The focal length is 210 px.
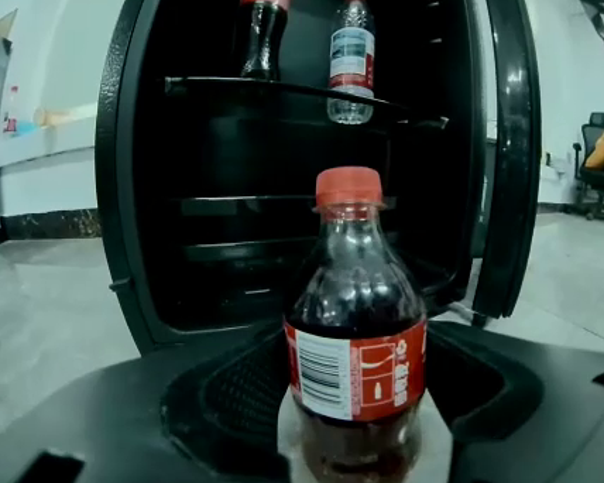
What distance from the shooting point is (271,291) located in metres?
0.23

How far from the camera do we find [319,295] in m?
0.08

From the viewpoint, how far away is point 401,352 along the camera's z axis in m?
0.07

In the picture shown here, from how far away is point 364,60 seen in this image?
210 millimetres

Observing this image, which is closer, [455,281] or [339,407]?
[339,407]

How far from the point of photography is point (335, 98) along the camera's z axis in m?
0.17

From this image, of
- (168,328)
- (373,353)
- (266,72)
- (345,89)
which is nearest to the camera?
(373,353)

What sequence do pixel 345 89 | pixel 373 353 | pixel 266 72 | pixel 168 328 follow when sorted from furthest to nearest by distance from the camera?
pixel 345 89 > pixel 266 72 > pixel 168 328 > pixel 373 353

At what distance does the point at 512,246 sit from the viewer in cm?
15.9

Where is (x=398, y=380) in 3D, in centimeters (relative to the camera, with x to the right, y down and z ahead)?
(3.3, 5.3, 6.7)

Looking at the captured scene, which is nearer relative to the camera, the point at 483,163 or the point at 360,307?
the point at 360,307

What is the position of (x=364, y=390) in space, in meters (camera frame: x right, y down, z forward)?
(0.020, 0.055, 0.067)

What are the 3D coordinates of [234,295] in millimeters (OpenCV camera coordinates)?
(-68, 54, 216)

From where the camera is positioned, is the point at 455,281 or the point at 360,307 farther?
the point at 455,281

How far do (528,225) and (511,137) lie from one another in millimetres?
98

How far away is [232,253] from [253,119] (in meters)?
0.18

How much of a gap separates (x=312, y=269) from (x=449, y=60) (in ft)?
1.03

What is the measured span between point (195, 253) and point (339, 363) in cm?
17.1

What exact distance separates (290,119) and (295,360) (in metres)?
0.29

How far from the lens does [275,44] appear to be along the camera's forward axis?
0.19 m

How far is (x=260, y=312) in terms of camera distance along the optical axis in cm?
19.2

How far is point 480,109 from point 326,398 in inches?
11.97

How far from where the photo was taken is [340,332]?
6.8 cm
